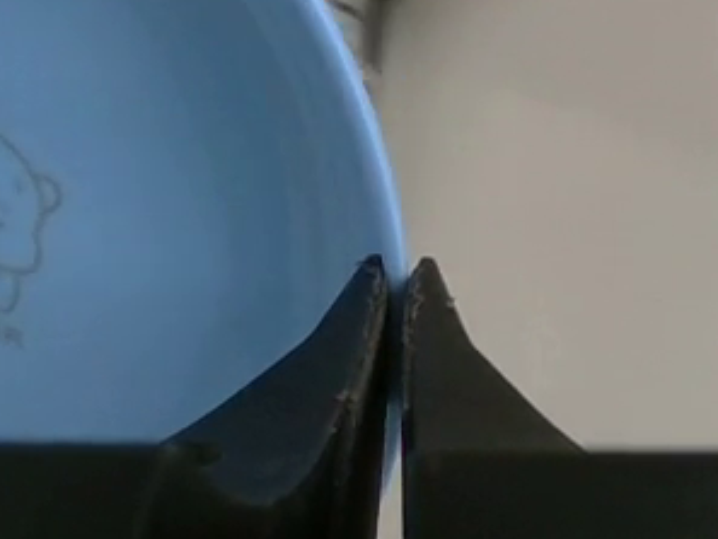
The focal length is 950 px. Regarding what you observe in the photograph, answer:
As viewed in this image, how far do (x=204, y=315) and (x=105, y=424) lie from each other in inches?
1.35

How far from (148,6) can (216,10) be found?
14 millimetres

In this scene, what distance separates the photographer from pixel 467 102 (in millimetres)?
720

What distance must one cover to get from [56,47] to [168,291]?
50 millimetres

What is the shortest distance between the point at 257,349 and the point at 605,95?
490 mm

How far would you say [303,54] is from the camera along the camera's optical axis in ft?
0.494

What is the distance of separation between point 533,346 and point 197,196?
452 millimetres

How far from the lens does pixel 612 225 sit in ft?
1.904

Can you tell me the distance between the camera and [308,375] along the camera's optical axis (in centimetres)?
9.7

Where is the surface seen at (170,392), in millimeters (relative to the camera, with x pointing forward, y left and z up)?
(193, 36, -24)

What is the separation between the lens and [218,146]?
6.73 inches

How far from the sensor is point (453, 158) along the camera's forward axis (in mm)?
713

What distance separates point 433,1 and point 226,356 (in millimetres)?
634

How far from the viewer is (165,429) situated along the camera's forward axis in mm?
195

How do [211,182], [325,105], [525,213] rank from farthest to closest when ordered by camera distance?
[525,213] > [211,182] > [325,105]

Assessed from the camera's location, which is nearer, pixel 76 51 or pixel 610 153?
pixel 76 51

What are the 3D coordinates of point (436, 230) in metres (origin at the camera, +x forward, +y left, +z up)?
(0.703, -0.058, 0.030)

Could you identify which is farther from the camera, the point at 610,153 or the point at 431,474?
the point at 610,153

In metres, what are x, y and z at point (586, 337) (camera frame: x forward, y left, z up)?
(0.573, -0.139, -0.041)

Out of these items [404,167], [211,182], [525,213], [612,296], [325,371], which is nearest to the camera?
[325,371]

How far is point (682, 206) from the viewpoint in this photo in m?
0.545

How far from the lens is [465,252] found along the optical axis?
67.4 cm
